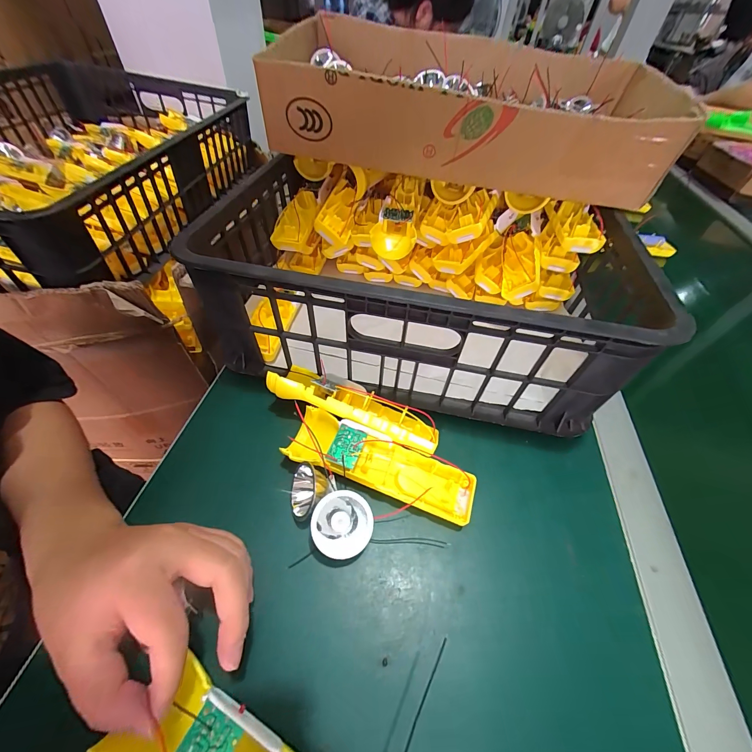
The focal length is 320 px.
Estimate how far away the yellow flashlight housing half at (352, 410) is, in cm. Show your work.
Opposite edges: (266, 373), (438, 440)
Physical span ≈ 17.6 cm
Apparent span = √((438 - 266)² + (440 - 373)²) = 185 px
Distance = focal length · physical span / apparent span = 320 · 17.6 / 185 = 30.4 cm
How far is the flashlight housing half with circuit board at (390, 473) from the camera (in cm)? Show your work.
Opposite edges: (296, 433), (473, 501)
Physical span ≈ 16.3 cm
Apparent span = √((473 - 296)² + (501 - 433)²) = 190 px
Distance = focal length · physical span / apparent span = 320 · 16.3 / 190 = 27.5 cm
